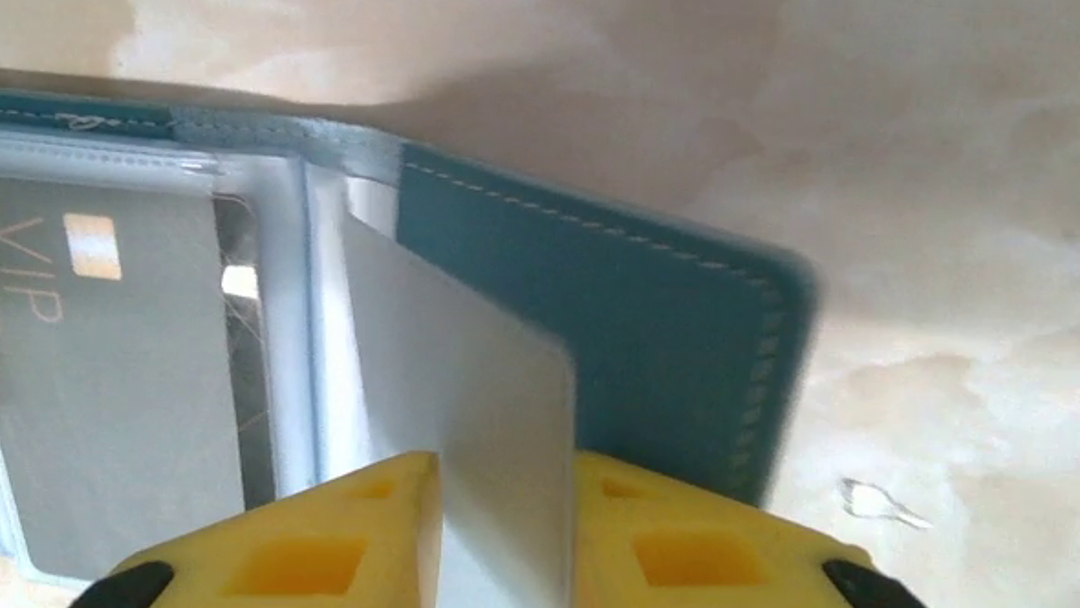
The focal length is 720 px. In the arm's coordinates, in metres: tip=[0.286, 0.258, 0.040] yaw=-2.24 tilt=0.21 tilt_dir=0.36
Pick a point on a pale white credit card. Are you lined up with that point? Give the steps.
Pale white credit card: pixel (475, 407)
Spot straight below the gripper: (499, 485)
Offset right in the image: about -0.003 m
Offset up in the image: about 0.013 m
Image right, in the arm's axes = (cos(yaw), sin(yaw)) = (cos(-2.24), sin(-2.24)) = (-0.620, -0.784)
Image up, in the arm's axes = (-sin(yaw), cos(yaw)) = (0.784, -0.620)
Move = offset right * image right + offset up * image up = -0.003 * (-0.620, -0.784) + 0.013 * (0.784, -0.620) = (0.012, -0.006) m
New position = tip + move = (0.286, 0.258) + (0.012, -0.006) = (0.298, 0.252) m
Length of the move = sqrt(0.012^2 + (-0.006)^2) = 0.013 m
Lined up (within 0.02 m)? 0.013 < 0.02, so yes
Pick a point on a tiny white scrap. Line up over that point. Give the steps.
Tiny white scrap: pixel (877, 504)
Spot straight below the gripper: (499, 485)
Offset right in the image: about 0.060 m
Offset up in the image: about -0.024 m
Image right, in the arm's axes = (cos(yaw), sin(yaw)) = (cos(-2.24), sin(-2.24)) = (-0.620, -0.784)
Image up, in the arm's axes = (-sin(yaw), cos(yaw)) = (0.784, -0.620)
Move = offset right * image right + offset up * image up = 0.060 * (-0.620, -0.784) + (-0.024) * (0.784, -0.620) = (-0.056, -0.032) m
New position = tip + move = (0.286, 0.258) + (-0.056, -0.032) = (0.230, 0.226) m
Length of the move = sqrt((-0.056)^2 + (-0.032)^2) = 0.064 m
Lined up to begin with (within 0.02 m)? 0.064 >= 0.02, so no
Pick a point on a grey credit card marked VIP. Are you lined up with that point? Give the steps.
Grey credit card marked VIP: pixel (83, 352)
Spot straight below the gripper: (499, 485)
Offset right in the image: about -0.076 m
Offset up in the image: about 0.001 m
Image right, in the arm's axes = (cos(yaw), sin(yaw)) = (cos(-2.24), sin(-2.24)) = (-0.620, -0.784)
Image up, in the arm's axes = (-sin(yaw), cos(yaw)) = (0.784, -0.620)
Move = offset right * image right + offset up * image up = -0.076 * (-0.620, -0.784) + 0.001 * (0.784, -0.620) = (0.048, 0.059) m
New position = tip + move = (0.286, 0.258) + (0.048, 0.059) = (0.334, 0.317) m
Length of the move = sqrt(0.048^2 + 0.059^2) = 0.076 m
Lined up (within 0.02 m)? 0.076 >= 0.02, so no
